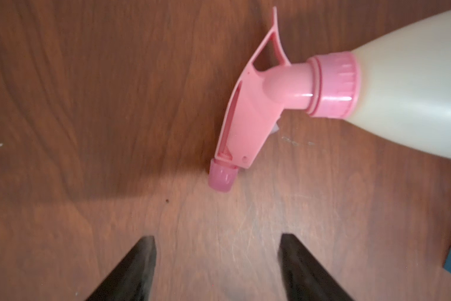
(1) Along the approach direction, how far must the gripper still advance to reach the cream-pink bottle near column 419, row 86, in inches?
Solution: 0.8
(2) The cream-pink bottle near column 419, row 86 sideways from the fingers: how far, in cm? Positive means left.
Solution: -8.4
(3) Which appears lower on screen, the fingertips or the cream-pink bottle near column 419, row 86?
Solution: the fingertips
